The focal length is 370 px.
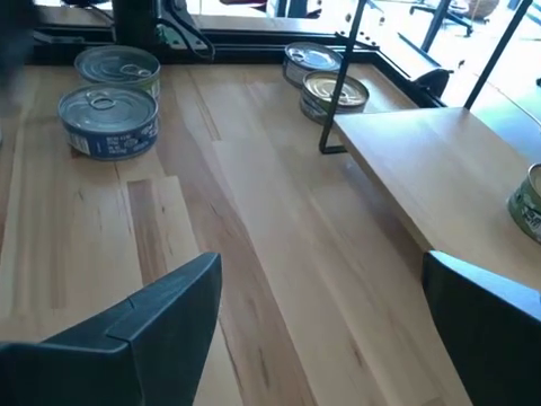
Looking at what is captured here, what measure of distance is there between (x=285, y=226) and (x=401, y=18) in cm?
385.1

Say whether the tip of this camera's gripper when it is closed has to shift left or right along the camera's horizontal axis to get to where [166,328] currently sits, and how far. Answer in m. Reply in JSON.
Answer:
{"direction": "left", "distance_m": 0.037}

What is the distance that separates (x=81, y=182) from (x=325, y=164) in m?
0.235

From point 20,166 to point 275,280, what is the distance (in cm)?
24.2

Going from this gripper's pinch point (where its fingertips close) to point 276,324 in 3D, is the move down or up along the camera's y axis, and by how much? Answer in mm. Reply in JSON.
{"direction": "down", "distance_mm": 67}

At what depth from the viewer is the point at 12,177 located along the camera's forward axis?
318mm

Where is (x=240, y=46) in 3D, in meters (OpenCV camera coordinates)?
(-0.042, -0.225, 0.530)

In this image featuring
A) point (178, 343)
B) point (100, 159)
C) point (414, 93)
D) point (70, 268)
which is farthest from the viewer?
point (414, 93)

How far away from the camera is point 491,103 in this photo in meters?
2.577

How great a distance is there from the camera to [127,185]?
1.087 feet

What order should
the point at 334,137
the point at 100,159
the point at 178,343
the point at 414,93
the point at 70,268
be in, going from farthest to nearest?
the point at 414,93, the point at 334,137, the point at 100,159, the point at 70,268, the point at 178,343

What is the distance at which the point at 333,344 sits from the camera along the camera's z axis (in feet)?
0.828

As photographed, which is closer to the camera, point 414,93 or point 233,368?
point 233,368

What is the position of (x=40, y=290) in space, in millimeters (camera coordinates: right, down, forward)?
(-153, 58, 252)

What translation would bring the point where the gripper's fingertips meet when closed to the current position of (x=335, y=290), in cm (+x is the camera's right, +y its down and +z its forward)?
(3.4, 5.0, 17.6)

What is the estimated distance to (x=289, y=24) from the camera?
642mm

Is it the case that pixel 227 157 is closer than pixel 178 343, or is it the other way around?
pixel 178 343

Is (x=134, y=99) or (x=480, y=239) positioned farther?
(x=134, y=99)

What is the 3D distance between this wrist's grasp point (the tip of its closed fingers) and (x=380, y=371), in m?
0.175

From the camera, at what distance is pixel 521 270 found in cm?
26.7

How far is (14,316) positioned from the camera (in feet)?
0.780

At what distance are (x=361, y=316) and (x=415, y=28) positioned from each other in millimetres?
3734

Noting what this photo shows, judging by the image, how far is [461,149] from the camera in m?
0.374

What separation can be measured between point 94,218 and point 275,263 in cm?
14.9

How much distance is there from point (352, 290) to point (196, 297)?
22.3cm

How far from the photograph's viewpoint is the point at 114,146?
33.9cm

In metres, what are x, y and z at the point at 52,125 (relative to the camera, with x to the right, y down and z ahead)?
(-0.215, -0.076, 0.373)
